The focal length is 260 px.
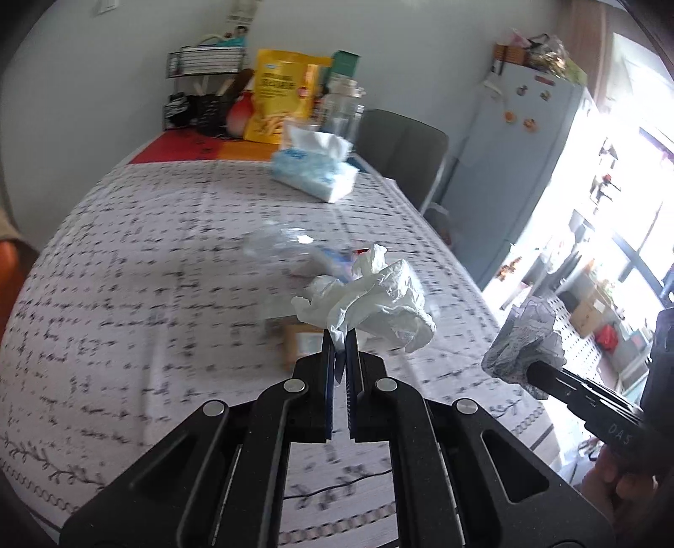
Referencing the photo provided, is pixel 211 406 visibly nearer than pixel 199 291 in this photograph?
Yes

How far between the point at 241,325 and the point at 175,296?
0.077 metres

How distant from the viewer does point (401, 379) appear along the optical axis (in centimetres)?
21.8

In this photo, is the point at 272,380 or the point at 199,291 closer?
the point at 272,380

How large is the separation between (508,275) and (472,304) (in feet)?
3.618

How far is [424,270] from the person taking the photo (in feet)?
1.180

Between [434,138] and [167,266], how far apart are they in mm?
928

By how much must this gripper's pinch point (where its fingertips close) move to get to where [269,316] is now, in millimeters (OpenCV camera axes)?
(-61, 7, 100)

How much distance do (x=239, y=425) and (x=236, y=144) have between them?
703 mm

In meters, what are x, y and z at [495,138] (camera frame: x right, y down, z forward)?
(0.768, -0.640, 0.963)

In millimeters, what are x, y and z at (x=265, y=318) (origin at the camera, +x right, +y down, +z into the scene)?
(-67, 45, 233)

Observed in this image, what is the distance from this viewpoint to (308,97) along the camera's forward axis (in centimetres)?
61.8

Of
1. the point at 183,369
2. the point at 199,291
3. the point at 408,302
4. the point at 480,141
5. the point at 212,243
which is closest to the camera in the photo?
the point at 408,302

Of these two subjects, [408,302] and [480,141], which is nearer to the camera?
[408,302]

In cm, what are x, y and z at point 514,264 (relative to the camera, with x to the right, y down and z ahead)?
(92.0, -3.1, 111.3)

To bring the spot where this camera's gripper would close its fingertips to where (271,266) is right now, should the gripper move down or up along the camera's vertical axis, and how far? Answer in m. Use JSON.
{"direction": "up", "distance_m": 0.039}

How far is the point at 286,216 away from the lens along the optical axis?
0.378 m

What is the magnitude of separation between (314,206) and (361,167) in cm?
32.3

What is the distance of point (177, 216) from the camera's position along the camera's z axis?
0.314 m

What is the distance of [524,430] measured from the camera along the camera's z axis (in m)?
0.187

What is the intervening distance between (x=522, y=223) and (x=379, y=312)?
3.813 feet

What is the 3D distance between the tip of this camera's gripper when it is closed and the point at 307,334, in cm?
7.3

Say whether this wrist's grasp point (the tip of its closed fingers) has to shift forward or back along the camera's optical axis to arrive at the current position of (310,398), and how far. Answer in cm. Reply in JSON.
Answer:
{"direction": "back", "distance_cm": 5.6}

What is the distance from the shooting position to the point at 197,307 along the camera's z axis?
0.726ft

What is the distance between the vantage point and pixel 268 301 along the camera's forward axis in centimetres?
25.0

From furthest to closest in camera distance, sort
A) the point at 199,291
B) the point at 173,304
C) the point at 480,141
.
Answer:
the point at 480,141 > the point at 199,291 > the point at 173,304

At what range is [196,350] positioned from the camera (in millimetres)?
189
